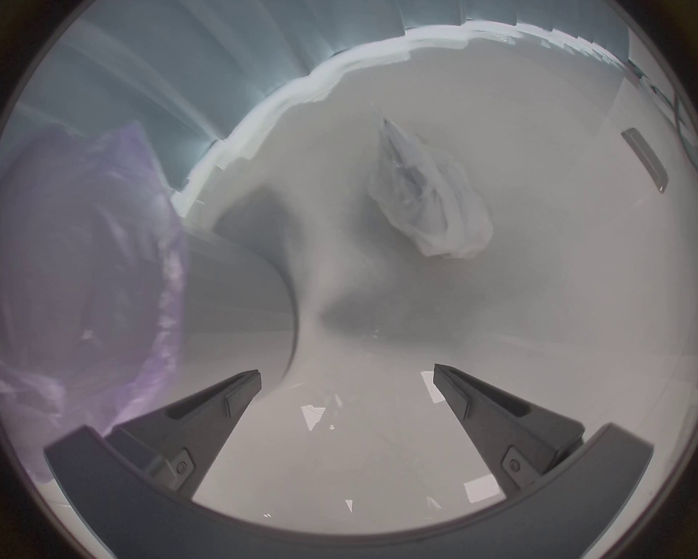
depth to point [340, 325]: 6.7 inches
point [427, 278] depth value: 5.9 inches
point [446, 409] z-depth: 5.0 inches
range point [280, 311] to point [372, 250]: 4.1 inches
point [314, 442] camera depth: 6.3 inches
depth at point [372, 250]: 6.8 inches
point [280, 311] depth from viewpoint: 6.8 inches
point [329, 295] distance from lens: 7.1 inches
